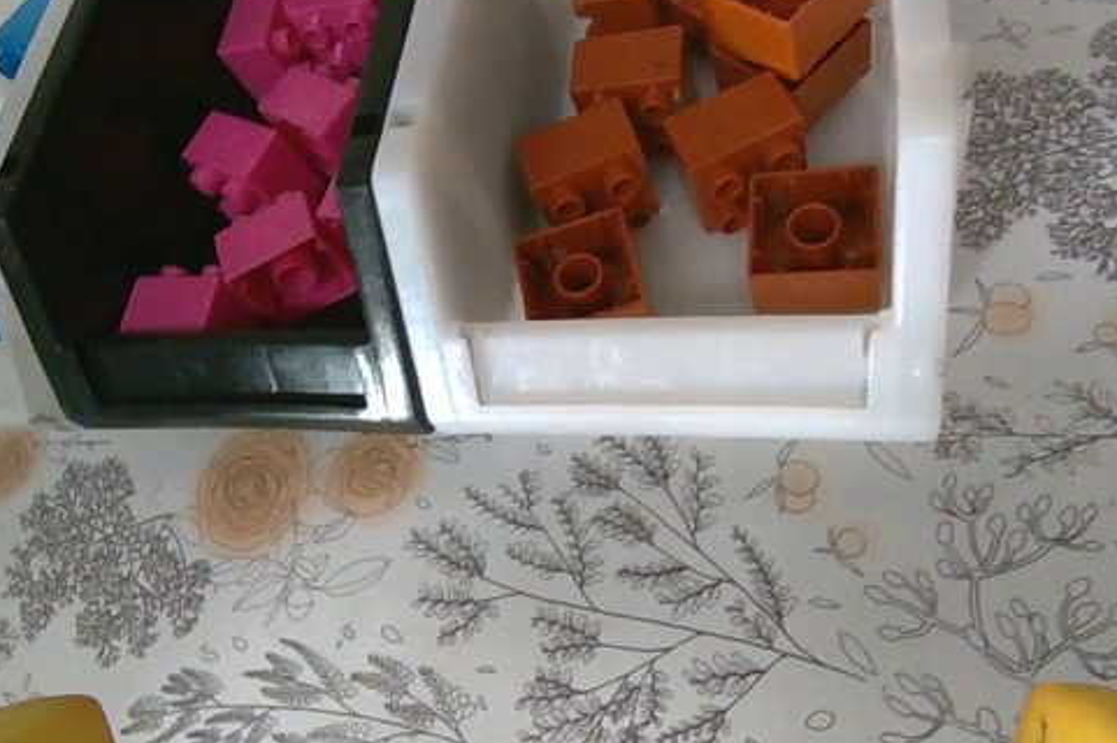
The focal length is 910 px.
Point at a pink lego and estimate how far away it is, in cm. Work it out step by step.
Location: (240, 161)
Opposite edges: (220, 206), (279, 138)
Apparent span = √((279 − 220)² + (206 − 138)²) = 90 px
True span ≈ 2.9 cm
Distance = focal length × true span / apparent span = 910 × 2.9 / 90 = 29.3 cm
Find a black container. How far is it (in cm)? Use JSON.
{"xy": [91, 207], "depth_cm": 26.6}
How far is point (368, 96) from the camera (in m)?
0.215
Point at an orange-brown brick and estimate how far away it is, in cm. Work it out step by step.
Location: (741, 133)
Opposite edges: (690, 178), (805, 128)
Apparent span = √((805 − 690)² + (178 − 128)²) = 125 px
True span ≈ 3.2 cm
Distance = focal length × true span / apparent span = 910 × 3.2 / 125 = 23.3 cm
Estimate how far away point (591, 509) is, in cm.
24.1
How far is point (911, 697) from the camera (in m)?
0.200
